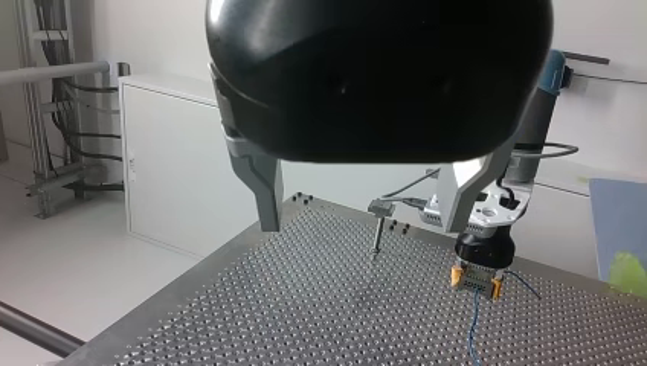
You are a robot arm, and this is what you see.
1. How far away does the surface at (409, 272) sit from the point where this was shot? Answer in a sentence.
Its depth is about 868 mm.
2. Range to the surface at (554, 343)? Answer in a sentence.
It's 730 mm away.
3. Which sits in front relative to the camera, the surface at (598, 321) or the surface at (60, 67)? Tell me briefly.
the surface at (598, 321)
4. Answer this for the image: the surface at (196, 93) closer to the camera than the surface at (156, 330)?
No
5. Estimate the true distance between the surface at (554, 343) and the surface at (409, 272). Answer in a sentence.
My estimate is 261 mm.
